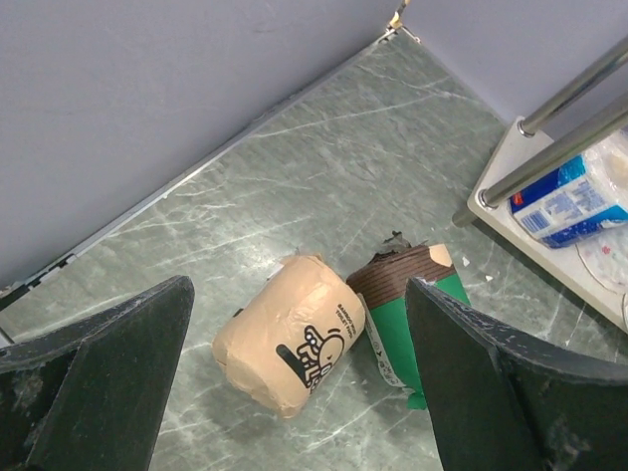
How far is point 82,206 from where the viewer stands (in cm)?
38.1

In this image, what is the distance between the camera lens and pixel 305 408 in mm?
407

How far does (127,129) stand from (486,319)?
34.4 cm

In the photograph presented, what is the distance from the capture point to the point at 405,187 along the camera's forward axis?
1.808ft

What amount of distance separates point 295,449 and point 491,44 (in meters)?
0.649

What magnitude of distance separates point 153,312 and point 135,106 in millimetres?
282

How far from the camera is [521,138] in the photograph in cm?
56.1

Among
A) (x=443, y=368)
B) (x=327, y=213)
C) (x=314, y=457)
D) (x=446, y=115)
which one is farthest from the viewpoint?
(x=446, y=115)

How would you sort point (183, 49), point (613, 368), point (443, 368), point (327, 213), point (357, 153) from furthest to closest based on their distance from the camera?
point (357, 153) → point (327, 213) → point (183, 49) → point (443, 368) → point (613, 368)

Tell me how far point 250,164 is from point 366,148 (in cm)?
17.1

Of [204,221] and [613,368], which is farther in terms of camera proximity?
[204,221]

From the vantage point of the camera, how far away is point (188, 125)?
0.418 metres

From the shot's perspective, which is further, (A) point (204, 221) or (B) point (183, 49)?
(A) point (204, 221)

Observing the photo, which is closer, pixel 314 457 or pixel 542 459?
pixel 542 459

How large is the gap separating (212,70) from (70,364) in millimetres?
366

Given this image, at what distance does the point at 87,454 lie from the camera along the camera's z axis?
2.90 inches

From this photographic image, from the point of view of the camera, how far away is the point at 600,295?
0.494 metres

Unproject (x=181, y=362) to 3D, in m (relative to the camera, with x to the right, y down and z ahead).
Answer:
(-0.133, 0.128, 0.390)

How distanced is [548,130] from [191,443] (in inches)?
26.04

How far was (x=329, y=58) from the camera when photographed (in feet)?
1.907

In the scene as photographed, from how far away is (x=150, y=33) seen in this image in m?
0.285

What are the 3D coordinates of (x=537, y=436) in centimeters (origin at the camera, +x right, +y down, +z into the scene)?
(4.2, 3.7, 7.1)

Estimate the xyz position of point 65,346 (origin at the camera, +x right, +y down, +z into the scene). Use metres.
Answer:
(-0.049, 0.022, 0.076)
